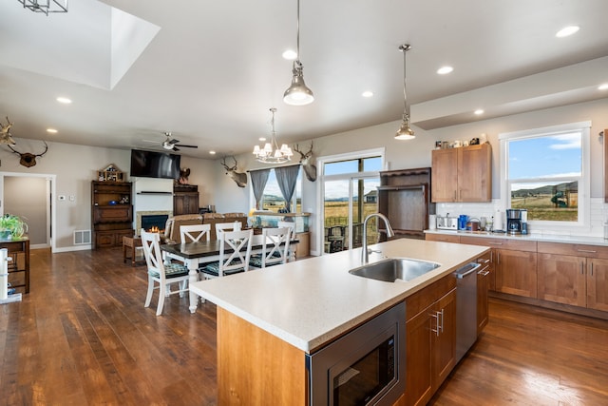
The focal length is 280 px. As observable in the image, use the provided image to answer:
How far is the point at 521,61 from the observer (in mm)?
3105

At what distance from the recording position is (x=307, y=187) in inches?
283

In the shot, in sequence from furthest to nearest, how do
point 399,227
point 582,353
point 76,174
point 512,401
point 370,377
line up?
point 76,174, point 399,227, point 582,353, point 512,401, point 370,377

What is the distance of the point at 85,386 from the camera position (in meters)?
2.05

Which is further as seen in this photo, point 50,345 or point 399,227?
point 399,227

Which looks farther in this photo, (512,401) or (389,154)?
(389,154)

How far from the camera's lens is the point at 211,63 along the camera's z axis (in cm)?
318

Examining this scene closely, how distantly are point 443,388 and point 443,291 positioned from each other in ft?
2.60

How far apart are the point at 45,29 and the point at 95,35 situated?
48cm

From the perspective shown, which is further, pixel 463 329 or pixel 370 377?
pixel 463 329

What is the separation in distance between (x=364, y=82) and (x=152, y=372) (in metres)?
3.80

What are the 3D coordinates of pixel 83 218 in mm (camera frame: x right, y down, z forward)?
(-6336, 436, 8094)

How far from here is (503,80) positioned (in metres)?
3.61

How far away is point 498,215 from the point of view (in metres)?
4.30

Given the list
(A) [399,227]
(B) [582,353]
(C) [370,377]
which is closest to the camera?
(C) [370,377]

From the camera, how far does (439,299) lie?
182cm

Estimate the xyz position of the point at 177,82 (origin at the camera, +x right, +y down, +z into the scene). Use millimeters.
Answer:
(-1658, -1578, 3689)

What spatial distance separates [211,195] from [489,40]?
950cm

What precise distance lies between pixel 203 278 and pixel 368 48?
3474 mm

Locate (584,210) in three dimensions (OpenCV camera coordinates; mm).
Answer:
(3622, 98, 3641)

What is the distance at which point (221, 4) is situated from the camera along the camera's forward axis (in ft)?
7.30

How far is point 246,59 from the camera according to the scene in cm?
308

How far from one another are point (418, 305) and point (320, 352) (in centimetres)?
85
